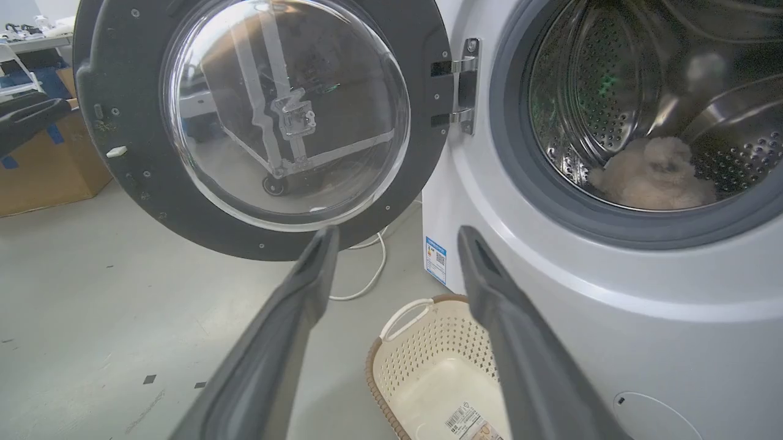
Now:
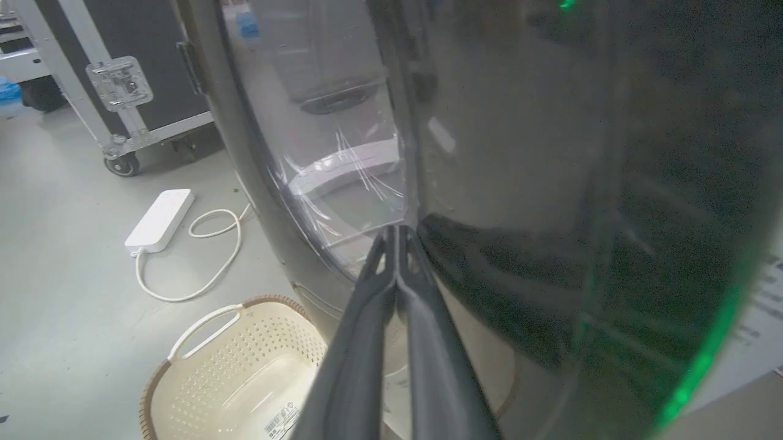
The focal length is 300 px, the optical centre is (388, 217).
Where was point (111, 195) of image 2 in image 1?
hidden
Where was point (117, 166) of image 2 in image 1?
[272, 187]
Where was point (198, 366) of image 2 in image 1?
[394, 351]
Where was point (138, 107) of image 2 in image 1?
[303, 138]
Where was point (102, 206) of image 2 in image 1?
hidden
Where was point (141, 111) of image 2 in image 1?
[304, 141]
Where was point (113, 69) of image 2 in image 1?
[296, 107]
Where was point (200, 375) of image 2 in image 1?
[393, 360]
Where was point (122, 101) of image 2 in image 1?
[295, 132]
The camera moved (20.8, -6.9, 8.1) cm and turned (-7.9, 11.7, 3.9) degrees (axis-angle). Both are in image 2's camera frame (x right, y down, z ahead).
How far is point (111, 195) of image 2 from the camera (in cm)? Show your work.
Match in image 1: hidden, so can't triangulate
Estimated depth ~ 96.3 cm
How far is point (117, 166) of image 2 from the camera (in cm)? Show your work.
Match in image 1: (272, 187)
Lens distortion: too large to triangulate
Estimated depth ~ 98.7 cm
